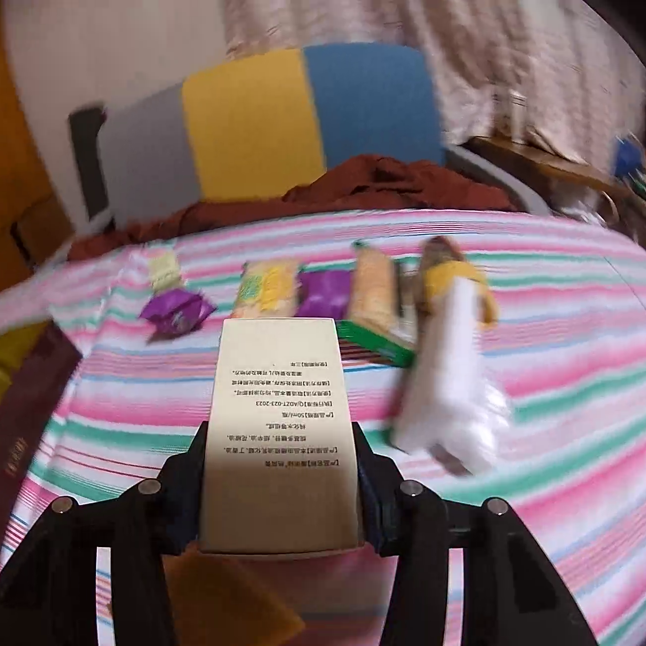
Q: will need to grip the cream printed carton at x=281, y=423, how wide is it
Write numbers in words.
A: five centimetres
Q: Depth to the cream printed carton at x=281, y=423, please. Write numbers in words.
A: ten centimetres
